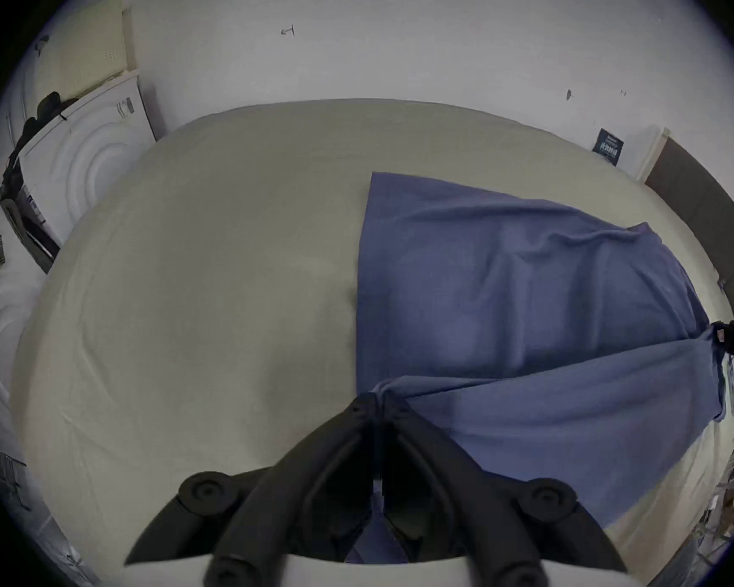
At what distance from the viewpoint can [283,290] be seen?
174 millimetres

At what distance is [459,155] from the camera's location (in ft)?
1.04

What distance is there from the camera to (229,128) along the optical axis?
46.2cm

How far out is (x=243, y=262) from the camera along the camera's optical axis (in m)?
0.19

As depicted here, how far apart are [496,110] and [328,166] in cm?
74.7

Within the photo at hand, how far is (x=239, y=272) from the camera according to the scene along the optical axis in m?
0.18

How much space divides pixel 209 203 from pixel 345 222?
0.19 meters

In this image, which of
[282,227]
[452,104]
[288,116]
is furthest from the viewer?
[452,104]

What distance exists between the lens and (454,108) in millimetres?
578

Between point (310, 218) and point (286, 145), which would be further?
point (286, 145)

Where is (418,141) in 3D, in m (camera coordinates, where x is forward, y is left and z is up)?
(0.345, -0.083, 0.255)

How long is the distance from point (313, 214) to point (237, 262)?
8.4 cm

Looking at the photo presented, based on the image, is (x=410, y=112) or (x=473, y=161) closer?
(x=473, y=161)

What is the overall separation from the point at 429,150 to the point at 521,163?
0.18 m

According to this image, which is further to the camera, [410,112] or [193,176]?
[410,112]

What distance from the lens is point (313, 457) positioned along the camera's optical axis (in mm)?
63

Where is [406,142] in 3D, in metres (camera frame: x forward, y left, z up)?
(0.338, -0.061, 0.244)

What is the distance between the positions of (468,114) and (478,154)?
14.63 inches

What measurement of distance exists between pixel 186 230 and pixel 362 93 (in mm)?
729

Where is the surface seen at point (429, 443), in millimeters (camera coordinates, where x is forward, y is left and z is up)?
(70, -20, -51)

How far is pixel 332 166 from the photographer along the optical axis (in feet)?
0.92

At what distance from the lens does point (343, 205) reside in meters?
0.23

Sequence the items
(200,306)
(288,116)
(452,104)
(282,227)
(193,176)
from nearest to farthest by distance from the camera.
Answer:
(200,306)
(282,227)
(193,176)
(288,116)
(452,104)
